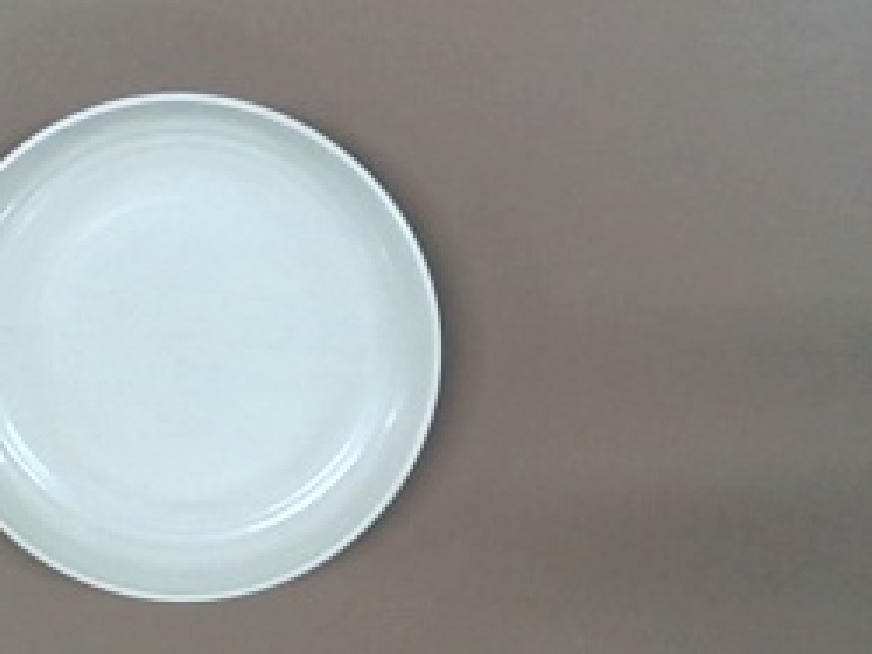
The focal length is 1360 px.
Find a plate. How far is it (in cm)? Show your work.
Position in the image: (180, 320)
Edges: (180, 96), (180, 599)
Apparent span = 599 - 96 = 503 px
Real span ≈ 19.8 cm
Depth = focal length * real span / apparent span = 1360 * 19.8 / 503 = 53.5 cm
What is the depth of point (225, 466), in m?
0.545
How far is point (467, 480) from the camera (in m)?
0.552
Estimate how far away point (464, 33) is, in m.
0.525
